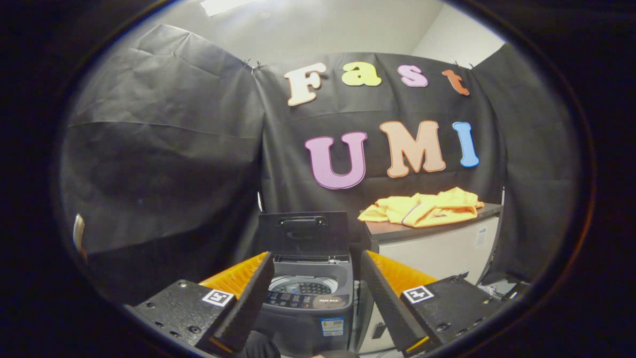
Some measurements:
> Let me know the depth of the brown-topped cabinet at 433,246. In centimeters, please. Leave out the unit.
29.0
> Find the depth of the small grey washing machine at 307,305. In centimeters, please. Leave out the unit.
33.9
> quick q: the point at 298,91 under 200 centimetres from the cam? True or false?
true
> How long would a straight line from the brown-topped cabinet at 433,246 to the point at 240,241 be in centimeters? Leave out the unit.
72.0
> The point at 281,245 is it farther from camera than the point at 366,115? True or false?
false
